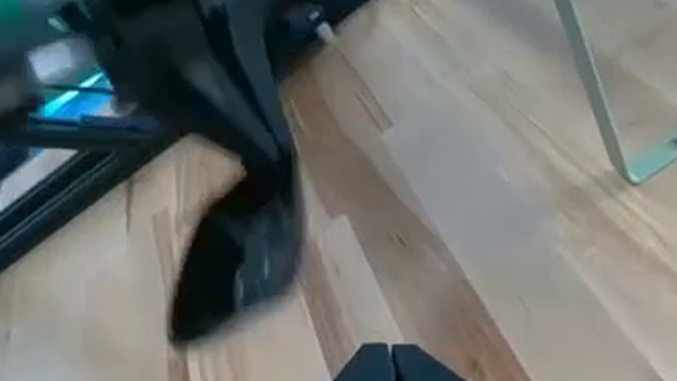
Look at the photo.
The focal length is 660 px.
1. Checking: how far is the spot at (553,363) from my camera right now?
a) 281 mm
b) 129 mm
a)
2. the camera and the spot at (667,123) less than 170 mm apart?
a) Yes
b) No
b)
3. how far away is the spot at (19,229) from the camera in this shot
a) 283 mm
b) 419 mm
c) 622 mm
c)
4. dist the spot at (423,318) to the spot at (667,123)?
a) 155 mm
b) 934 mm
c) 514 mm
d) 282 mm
a)
